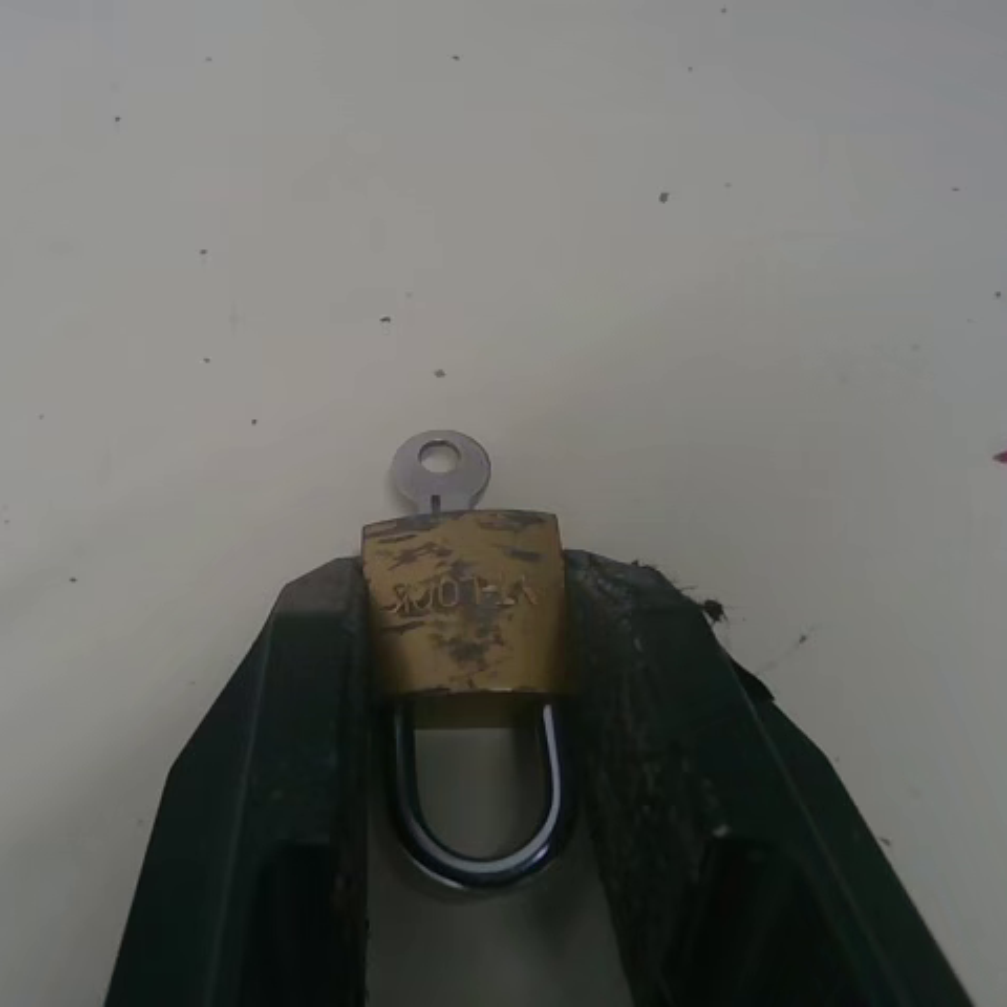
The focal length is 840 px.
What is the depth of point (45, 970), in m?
0.086
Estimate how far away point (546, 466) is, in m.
0.119
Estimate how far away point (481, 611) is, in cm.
8.9
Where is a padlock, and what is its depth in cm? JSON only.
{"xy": [464, 582], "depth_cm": 9.1}
